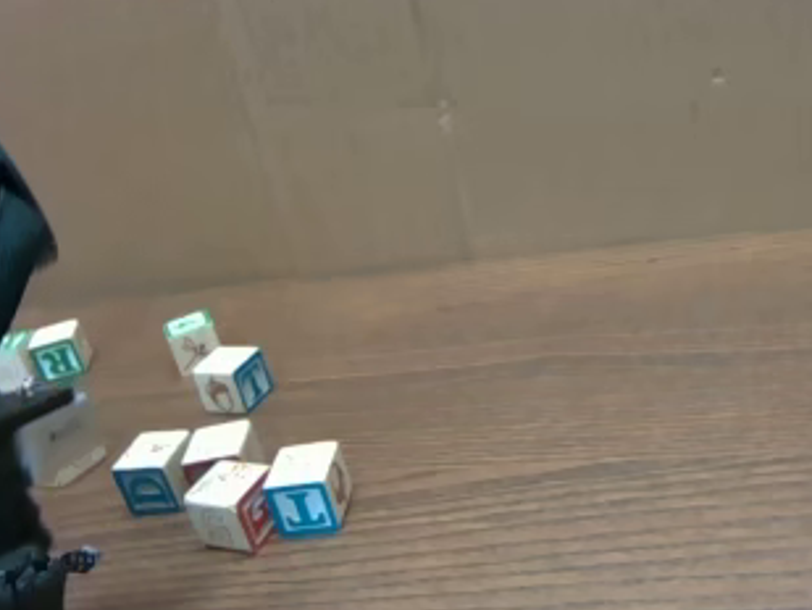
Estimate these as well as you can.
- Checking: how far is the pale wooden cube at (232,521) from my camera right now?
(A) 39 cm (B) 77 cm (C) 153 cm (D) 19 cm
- A
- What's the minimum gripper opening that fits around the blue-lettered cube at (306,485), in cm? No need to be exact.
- 4 cm.
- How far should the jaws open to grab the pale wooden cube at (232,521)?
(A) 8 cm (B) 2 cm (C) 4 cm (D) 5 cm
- C
